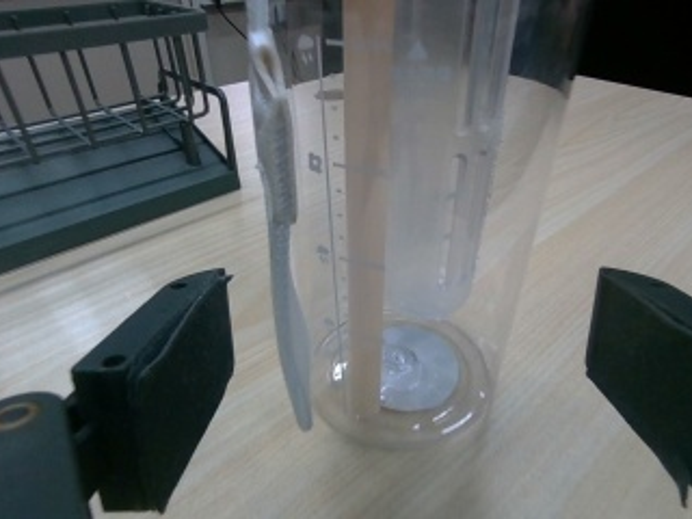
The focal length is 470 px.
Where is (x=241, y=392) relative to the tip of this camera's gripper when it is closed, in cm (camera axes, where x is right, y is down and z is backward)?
(-5.4, 4.0, -5.9)

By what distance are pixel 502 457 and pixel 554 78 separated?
112 mm

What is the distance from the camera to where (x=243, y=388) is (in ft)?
0.57

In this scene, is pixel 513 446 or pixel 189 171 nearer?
pixel 513 446

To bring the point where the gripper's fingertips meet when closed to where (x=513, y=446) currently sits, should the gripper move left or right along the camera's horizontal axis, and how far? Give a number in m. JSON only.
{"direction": "right", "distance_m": 0.038}

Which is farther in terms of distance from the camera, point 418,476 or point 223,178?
point 223,178

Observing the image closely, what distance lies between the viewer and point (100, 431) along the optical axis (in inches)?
2.57

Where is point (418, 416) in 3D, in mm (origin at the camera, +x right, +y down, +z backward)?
(23, 49, -144)

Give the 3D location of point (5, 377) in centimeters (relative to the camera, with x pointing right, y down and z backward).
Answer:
(-12.7, 4.4, -18.2)

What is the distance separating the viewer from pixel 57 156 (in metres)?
0.28

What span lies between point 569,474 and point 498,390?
0.118ft

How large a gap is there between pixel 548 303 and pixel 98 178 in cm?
25.1

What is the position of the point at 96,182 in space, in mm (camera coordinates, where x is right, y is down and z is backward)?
(-141, -43, -273)

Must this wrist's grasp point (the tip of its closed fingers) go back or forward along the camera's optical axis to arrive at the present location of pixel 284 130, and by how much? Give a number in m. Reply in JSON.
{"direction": "back", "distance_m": 0.035}

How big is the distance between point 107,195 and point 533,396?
0.788 ft

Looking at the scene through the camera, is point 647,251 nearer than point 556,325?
No

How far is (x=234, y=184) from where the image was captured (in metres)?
0.30

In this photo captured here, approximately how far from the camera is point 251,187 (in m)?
0.31

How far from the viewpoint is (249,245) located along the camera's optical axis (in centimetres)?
25.2

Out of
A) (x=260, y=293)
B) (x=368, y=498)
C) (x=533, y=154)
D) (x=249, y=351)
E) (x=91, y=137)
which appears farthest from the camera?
(x=91, y=137)

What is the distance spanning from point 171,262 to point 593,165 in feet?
0.95

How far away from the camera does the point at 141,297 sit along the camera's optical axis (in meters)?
0.22

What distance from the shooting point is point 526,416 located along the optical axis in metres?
0.16

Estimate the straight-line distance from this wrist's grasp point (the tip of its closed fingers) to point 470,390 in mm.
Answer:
51

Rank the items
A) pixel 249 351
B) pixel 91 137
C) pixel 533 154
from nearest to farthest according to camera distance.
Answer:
pixel 533 154 → pixel 249 351 → pixel 91 137

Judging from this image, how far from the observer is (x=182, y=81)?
0.977 feet

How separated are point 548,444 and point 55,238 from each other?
0.25 meters
